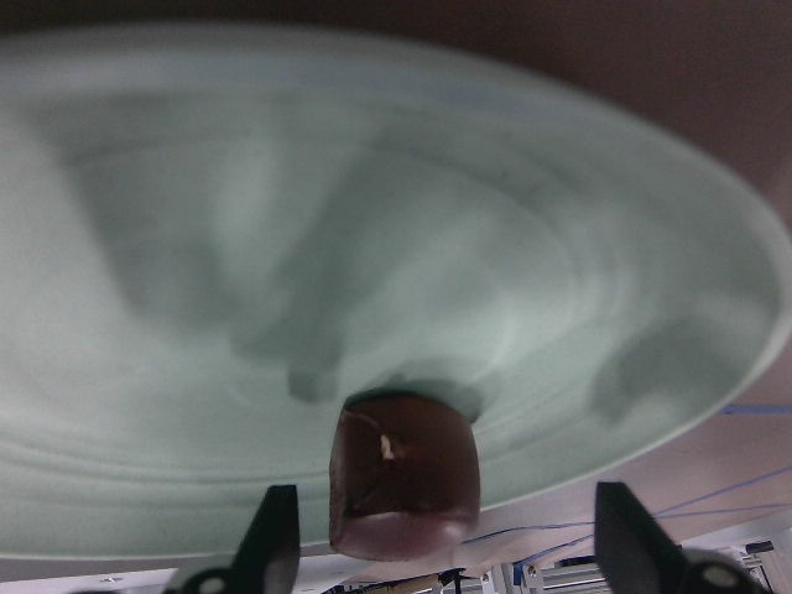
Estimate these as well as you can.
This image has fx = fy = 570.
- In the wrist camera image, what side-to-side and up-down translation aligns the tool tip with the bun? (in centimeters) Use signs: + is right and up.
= [-1.2, 1.7]
